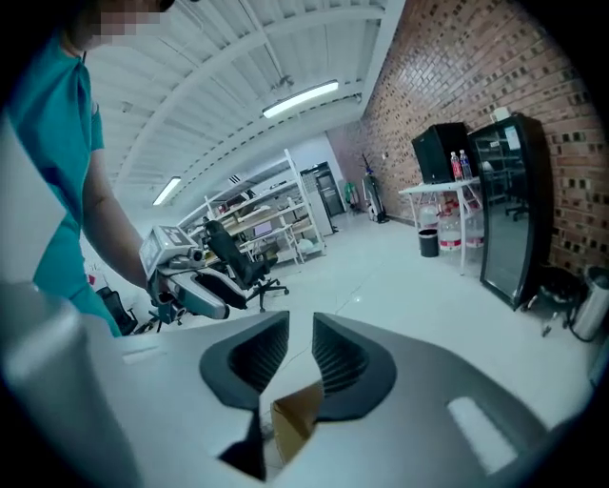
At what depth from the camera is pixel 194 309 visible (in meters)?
0.157

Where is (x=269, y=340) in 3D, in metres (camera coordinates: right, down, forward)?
(-0.023, 0.065, 0.079)

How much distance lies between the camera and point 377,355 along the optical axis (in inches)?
1.97

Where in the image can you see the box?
[297,420]

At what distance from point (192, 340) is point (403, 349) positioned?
0.339ft

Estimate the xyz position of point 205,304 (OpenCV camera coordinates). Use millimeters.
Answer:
(-131, 86, 154)

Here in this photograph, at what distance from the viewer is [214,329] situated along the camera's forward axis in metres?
0.066

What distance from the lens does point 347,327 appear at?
0.242 ft

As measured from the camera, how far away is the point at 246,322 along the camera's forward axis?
0.264ft

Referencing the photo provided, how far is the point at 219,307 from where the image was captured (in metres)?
0.155

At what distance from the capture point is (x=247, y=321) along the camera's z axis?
8.3cm

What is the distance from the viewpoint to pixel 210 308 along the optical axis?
0.152 meters
